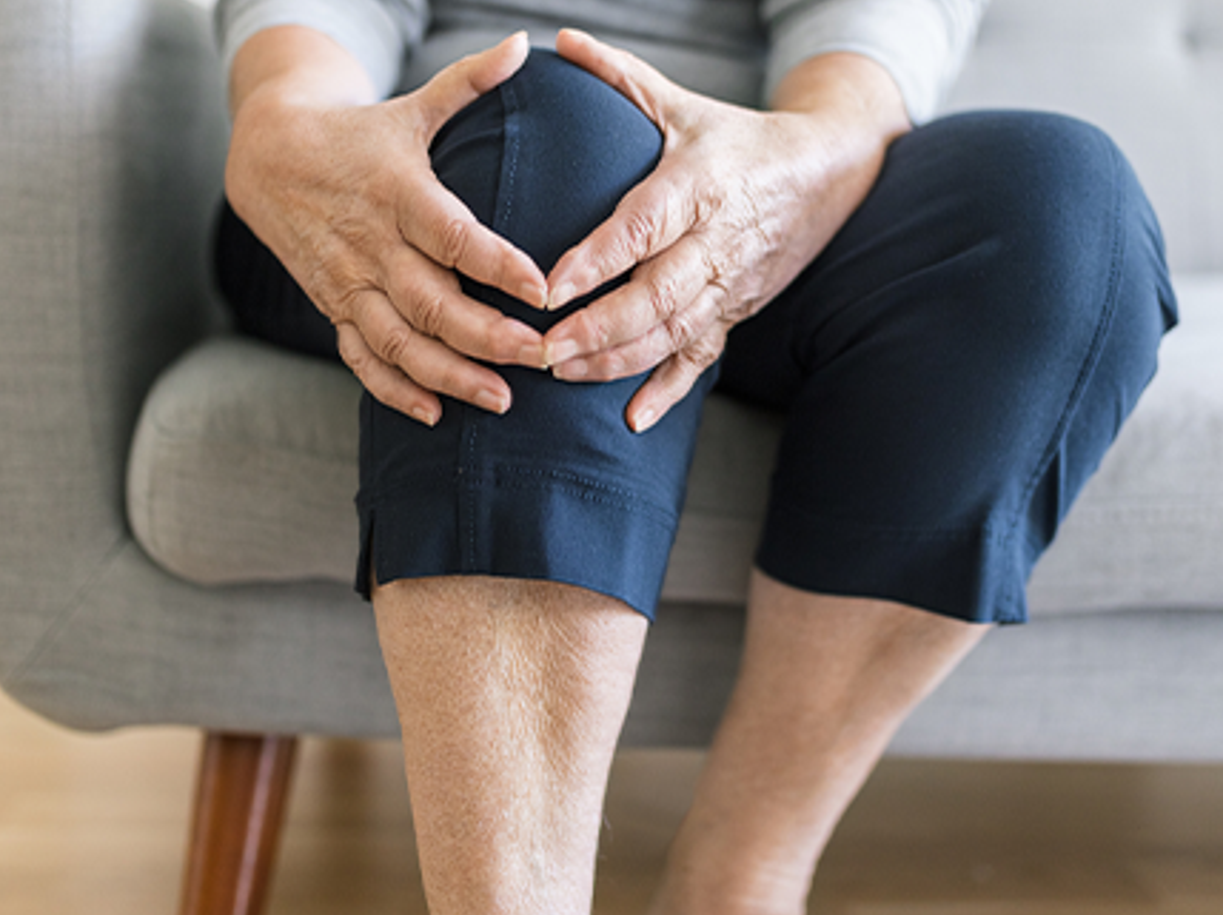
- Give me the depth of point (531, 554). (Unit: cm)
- 61.0 centimeters
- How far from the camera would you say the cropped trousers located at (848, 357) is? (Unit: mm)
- 734 millimeters
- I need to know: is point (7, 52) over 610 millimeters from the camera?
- Yes
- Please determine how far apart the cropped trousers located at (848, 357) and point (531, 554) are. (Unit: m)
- 0.203 meters
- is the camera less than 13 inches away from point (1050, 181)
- No
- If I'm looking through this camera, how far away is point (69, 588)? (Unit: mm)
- 837 millimeters
